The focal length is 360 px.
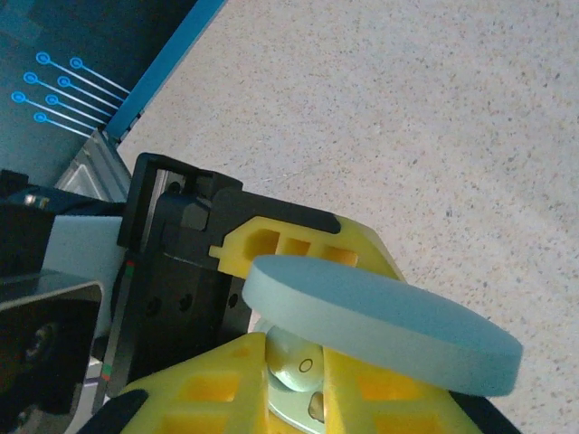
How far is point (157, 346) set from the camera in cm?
13.6

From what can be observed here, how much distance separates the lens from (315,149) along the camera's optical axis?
0.424m

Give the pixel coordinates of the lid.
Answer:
(389, 325)

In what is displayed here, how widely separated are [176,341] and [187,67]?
520 millimetres

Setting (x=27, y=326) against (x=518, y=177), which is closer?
(x=27, y=326)

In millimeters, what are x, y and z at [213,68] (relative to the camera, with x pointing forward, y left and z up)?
(530, 117, 229)

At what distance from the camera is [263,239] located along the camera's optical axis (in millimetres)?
119

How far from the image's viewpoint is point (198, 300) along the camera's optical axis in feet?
0.495

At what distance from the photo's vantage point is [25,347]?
0.077 meters

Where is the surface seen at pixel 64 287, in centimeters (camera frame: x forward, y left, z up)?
(8.4, 5.4, -1.6)

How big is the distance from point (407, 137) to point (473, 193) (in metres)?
0.089

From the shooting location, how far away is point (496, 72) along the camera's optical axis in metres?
0.344

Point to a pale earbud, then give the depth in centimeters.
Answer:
[303,362], 8.7 centimeters

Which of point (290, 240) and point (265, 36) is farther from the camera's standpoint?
point (265, 36)

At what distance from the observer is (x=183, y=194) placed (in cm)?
13.7

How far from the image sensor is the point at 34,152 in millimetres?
609

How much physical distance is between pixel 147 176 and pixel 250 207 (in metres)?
0.046

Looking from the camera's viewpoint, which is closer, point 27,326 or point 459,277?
point 27,326

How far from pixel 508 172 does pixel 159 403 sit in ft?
1.167
